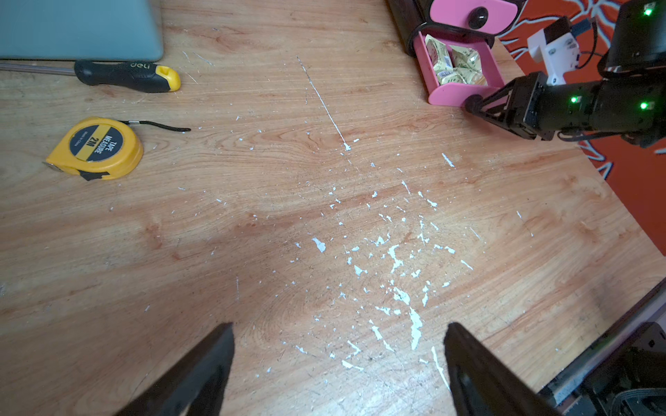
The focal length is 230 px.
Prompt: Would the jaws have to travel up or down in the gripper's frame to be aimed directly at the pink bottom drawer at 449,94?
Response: Up.

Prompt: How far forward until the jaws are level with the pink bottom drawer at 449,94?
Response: Roughly 388 millimetres.

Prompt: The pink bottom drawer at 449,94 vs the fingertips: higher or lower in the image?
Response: Higher.

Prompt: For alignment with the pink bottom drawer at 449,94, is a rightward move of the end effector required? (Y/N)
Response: Y

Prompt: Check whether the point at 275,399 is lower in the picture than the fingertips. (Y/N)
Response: Y.

